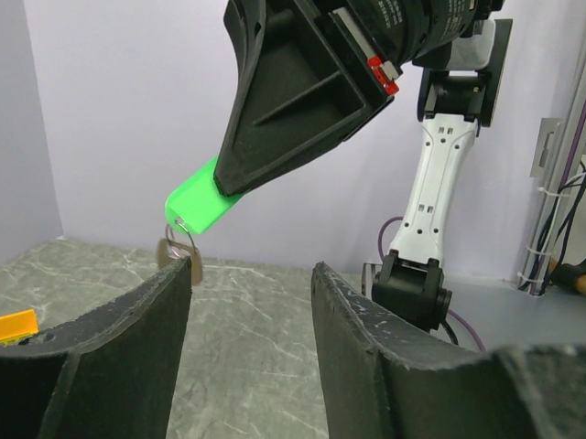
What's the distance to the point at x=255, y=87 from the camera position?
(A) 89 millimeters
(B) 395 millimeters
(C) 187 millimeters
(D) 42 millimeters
(C) 187 millimeters
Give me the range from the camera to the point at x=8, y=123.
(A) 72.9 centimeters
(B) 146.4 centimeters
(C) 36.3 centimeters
(A) 72.9 centimeters
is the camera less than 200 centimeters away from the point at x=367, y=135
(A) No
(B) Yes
(B) Yes
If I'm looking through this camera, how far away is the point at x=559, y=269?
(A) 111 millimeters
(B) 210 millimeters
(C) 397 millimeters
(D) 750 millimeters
(D) 750 millimeters
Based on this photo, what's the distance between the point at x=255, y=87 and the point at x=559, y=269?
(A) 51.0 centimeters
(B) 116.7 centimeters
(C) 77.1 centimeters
(C) 77.1 centimeters
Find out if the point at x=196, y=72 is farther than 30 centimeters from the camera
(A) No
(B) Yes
(B) Yes
